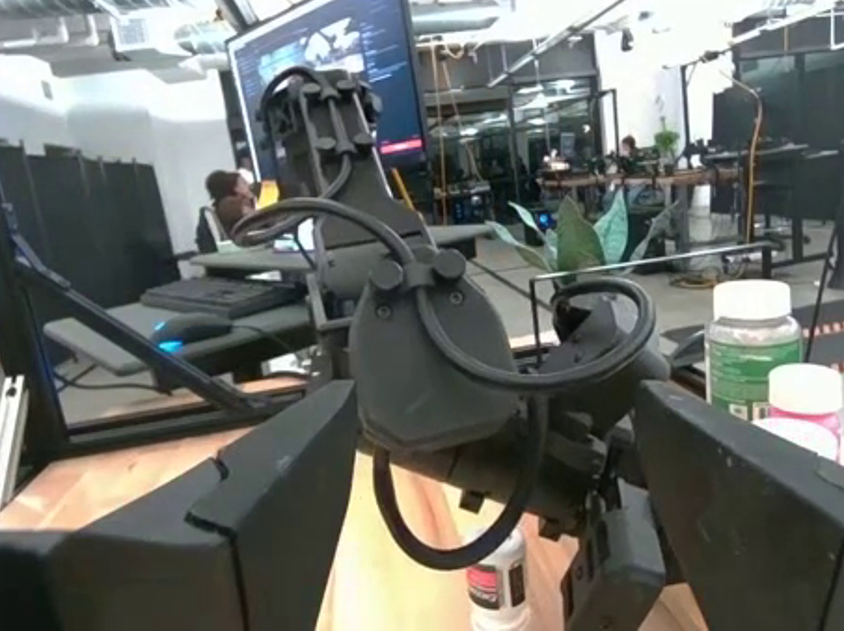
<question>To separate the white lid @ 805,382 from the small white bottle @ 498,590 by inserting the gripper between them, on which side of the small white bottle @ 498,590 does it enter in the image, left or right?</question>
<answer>right</answer>
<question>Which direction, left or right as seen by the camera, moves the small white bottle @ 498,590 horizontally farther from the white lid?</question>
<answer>left</answer>
